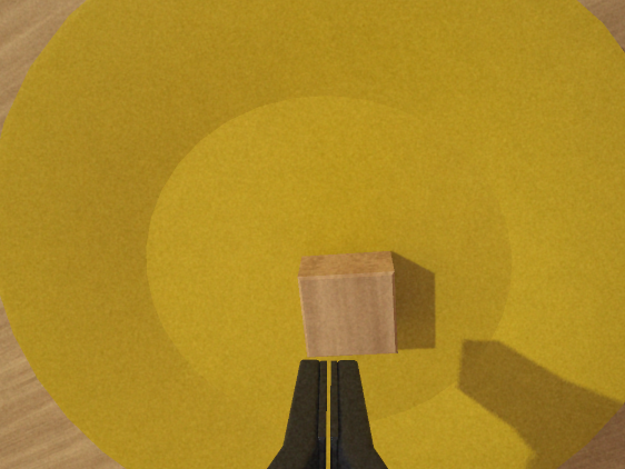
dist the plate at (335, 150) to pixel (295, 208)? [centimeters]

The distance from the plate at (335, 150) to pixel (295, 208) is 2.6cm.

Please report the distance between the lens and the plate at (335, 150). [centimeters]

From where the picture was taken, the plate at (335, 150) is about 17.2cm away.

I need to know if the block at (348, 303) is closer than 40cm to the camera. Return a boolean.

true

